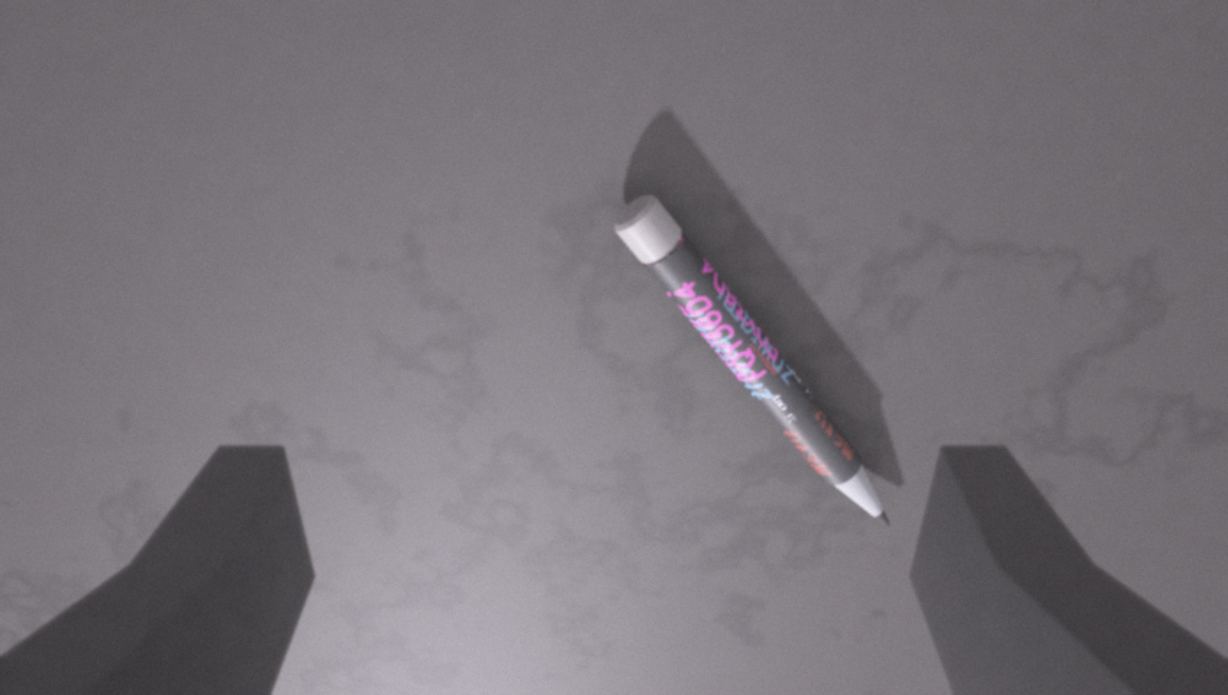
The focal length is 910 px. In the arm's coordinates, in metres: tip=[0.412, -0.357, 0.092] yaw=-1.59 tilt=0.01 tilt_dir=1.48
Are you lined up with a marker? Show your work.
Marker: pixel (743, 348)
Where the gripper would land: (618, 158)
Gap right in the picture ≈ 0.032 m
Gap up in the picture ≈ -0.044 m
Picture right, in the arm's axes = (cos(yaw), sin(yaw)) = (cos(-1.59), sin(-1.59)) = (-0.019, -1.000)
Picture up, in the arm's axes = (-sin(yaw), cos(yaw)) = (1.000, -0.019)
Move = gap right × picture right + gap up × picture up = 0.032 × (-0.019, -1.000) + (-0.044) × (1.000, -0.019) = (-0.045, -0.031) m
Target = tip + move = (0.412, -0.357) + (-0.045, -0.031) = (0.367, -0.388) m
Distance to move = √((-0.045)² + (-0.031)²) = 0.055 m
Lined up (within 0.02 m)? 0.055 ≥ 0.02, so no
